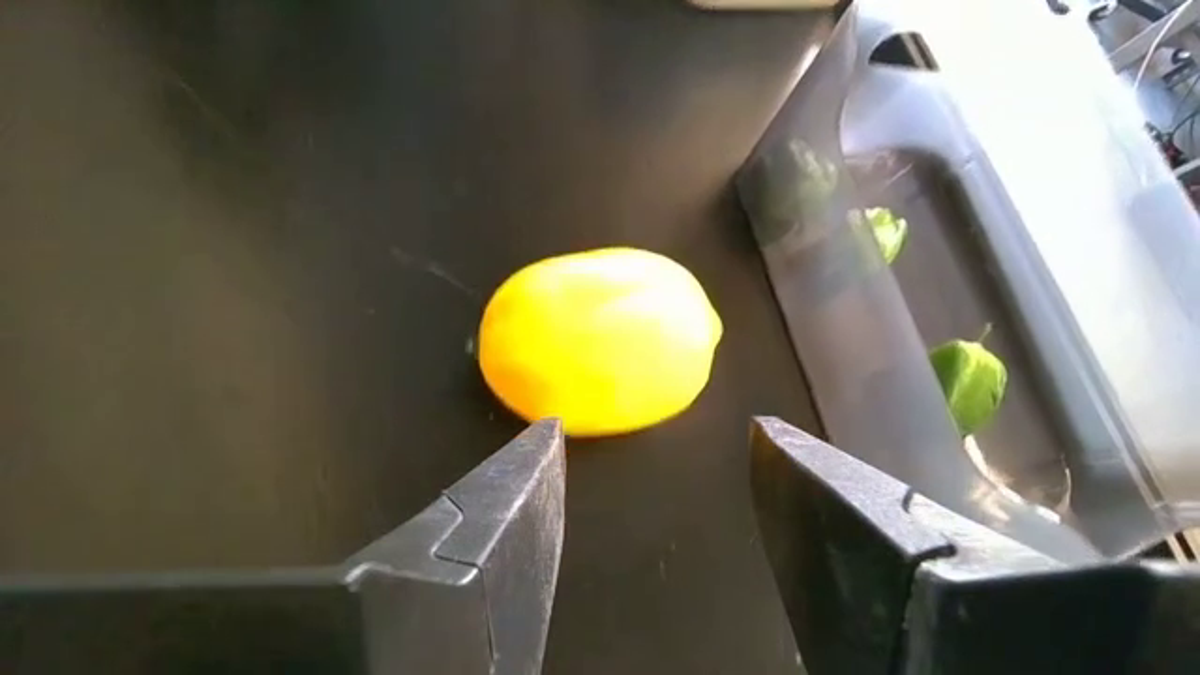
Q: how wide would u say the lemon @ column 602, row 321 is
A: 6.8 centimeters, roughly.
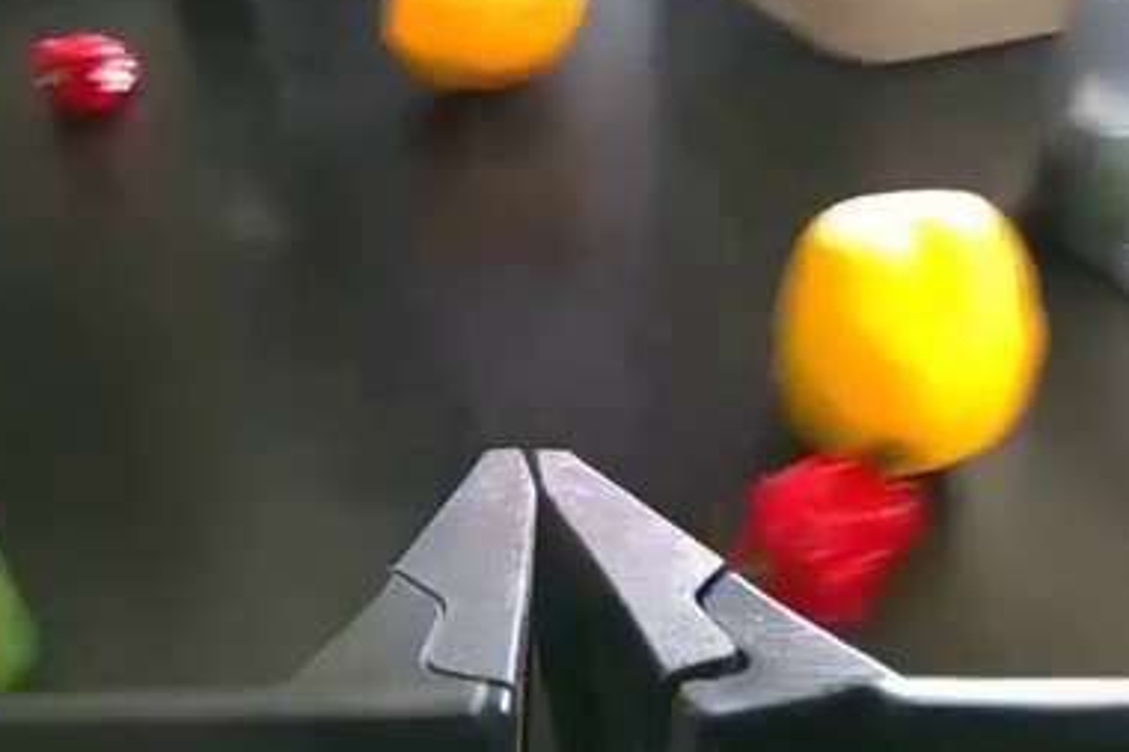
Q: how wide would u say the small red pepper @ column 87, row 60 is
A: 3.5 centimeters, roughly.
